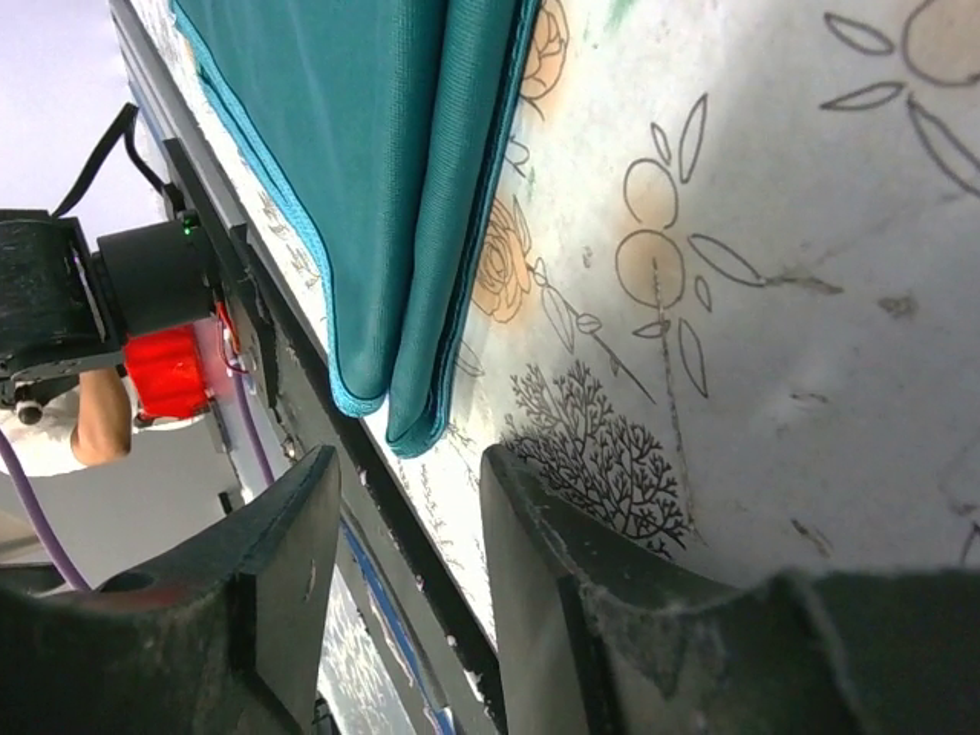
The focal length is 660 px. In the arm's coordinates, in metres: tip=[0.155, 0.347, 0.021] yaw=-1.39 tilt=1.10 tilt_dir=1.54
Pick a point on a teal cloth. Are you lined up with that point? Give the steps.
Teal cloth: pixel (409, 123)
Where the gripper would land if it went straight down: (478, 430)
Gap right in the image: about -0.008 m
Gap up in the image: about 0.071 m
Image right, in the arm's axes = (cos(yaw), sin(yaw)) = (cos(-1.39), sin(-1.39)) = (0.180, -0.984)
Image up, in the arm's axes = (-sin(yaw), cos(yaw)) = (0.984, 0.180)
Move = gap right * image right + gap up * image up = -0.008 * (0.180, -0.984) + 0.071 * (0.984, 0.180) = (0.068, 0.021) m
New position = tip + move = (0.155, 0.347) + (0.068, 0.021) = (0.223, 0.368) m
Distance to move = sqrt(0.068^2 + 0.021^2) = 0.071 m
Lined up (within 0.02 m)? 0.071 >= 0.02, so no
